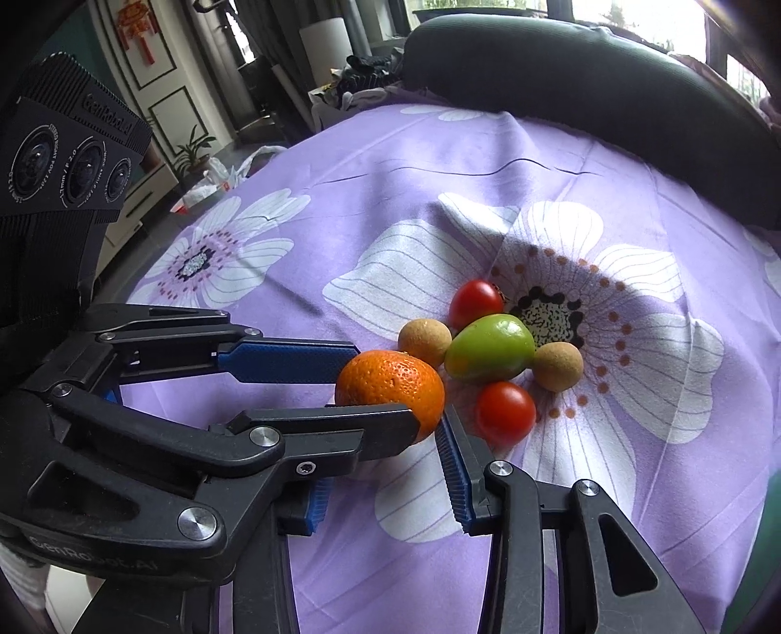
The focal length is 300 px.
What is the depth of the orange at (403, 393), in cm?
10.7
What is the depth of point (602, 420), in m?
0.12
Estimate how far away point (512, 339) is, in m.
0.13
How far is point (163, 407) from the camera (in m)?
0.15
